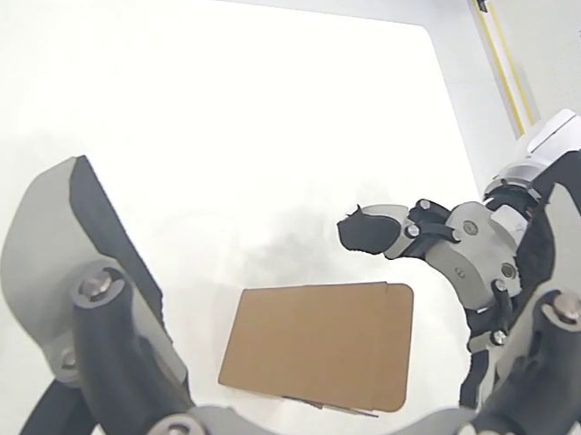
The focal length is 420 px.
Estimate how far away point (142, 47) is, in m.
0.362
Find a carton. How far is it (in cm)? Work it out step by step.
Position in the image: (322, 344)
Edges: (310, 404), (321, 285)
Size in pixels = sqrt((321 - 310)^2 + (404 - 285)^2) = 120 px
Actual size: about 7.6 cm
Distance = focal length * actual size / size in pixels = 420 * 7.6 / 120 = 26.6 cm
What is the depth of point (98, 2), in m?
0.342
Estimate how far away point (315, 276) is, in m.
0.454
